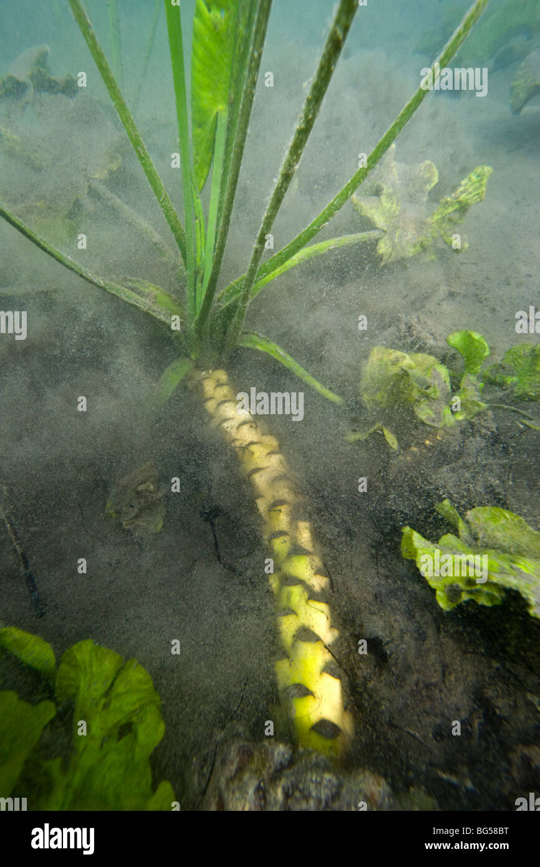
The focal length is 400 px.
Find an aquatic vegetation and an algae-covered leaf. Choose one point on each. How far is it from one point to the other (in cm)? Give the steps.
Aquatic vegetation: at (411, 207), depth ≈ 89.8 cm
Algae-covered leaf: at (108, 733), depth ≈ 38.7 cm
Difference in the image plane ≈ 93.0 cm
Depth difference = 89.8 − 38.7 = 51.1 cm
Total distance = √(difference in the image plane² + depth difference²) = √(93.0² + 51.1²) = 106.1 cm
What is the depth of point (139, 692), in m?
0.409
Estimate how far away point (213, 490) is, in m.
0.603
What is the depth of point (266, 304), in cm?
79.9
